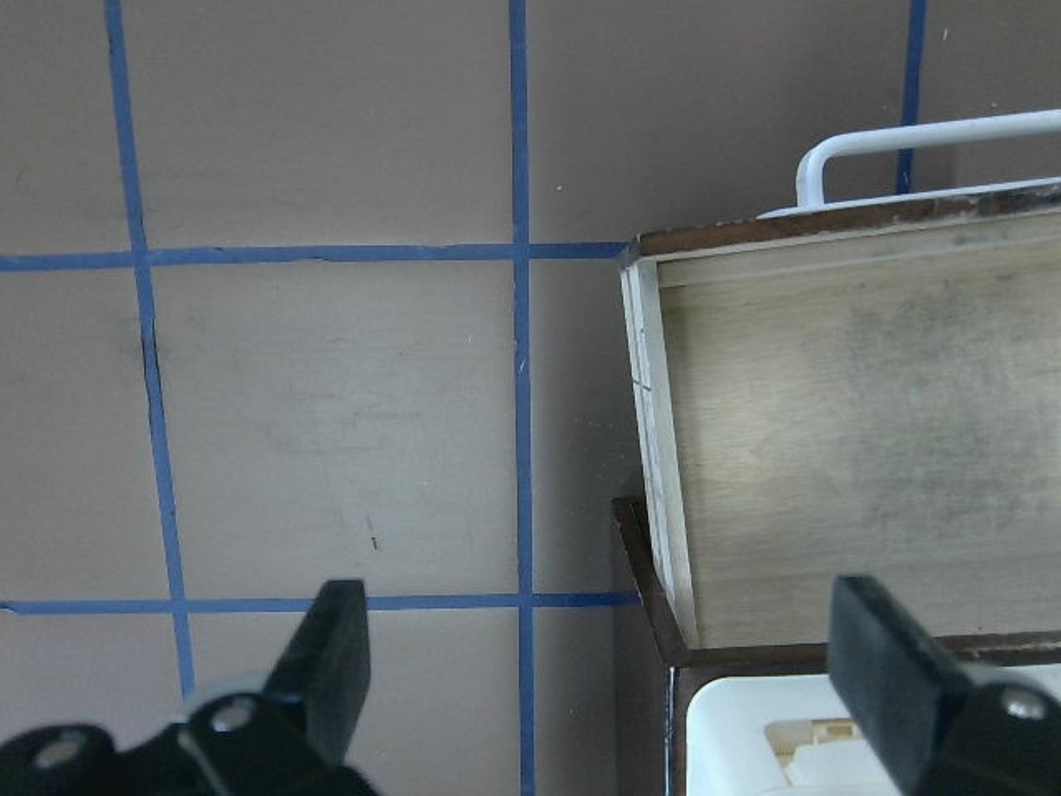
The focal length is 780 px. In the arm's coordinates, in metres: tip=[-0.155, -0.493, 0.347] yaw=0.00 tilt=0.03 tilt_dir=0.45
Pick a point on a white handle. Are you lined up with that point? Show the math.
White handle: pixel (964, 131)
Going straight down, the gripper lands at: (557, 353)
Gap right in the picture ≈ 0.179 m
Gap up in the picture ≈ 0.114 m
Picture right, in the arm's axes = (cos(yaw), sin(yaw)) = (cos(0.00), sin(0.00)) = (1.000, 0.000)
Picture up, in the arm's axes = (-sin(yaw), cos(yaw)) = (0.000, 1.000)
Move = gap right × picture right + gap up × picture up = 0.179 × (1.000, 0.000) + 0.114 × (0.000, 1.000) = (0.179, 0.114) m
Goal = tip + move = (-0.155, -0.493) + (0.179, 0.114) = (0.024, -0.379) m
Length of the move = √(0.179² + 0.114²) = 0.212 m
Lined up (within 0.02 m)? 0.212 ≥ 0.02, so no
